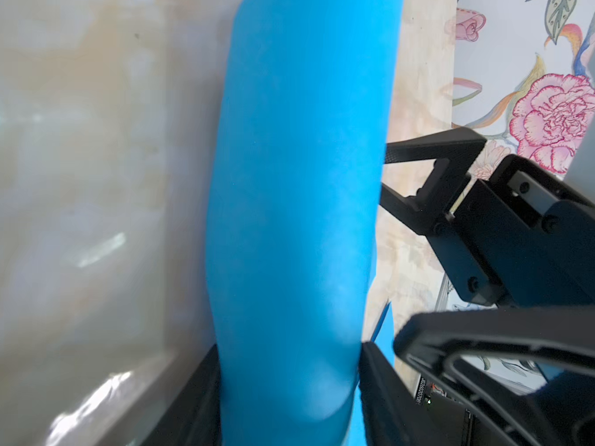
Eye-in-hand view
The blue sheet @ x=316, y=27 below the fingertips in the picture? no
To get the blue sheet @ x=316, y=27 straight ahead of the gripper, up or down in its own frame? up
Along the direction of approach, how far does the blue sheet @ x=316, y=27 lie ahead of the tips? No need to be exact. 0.01 metres
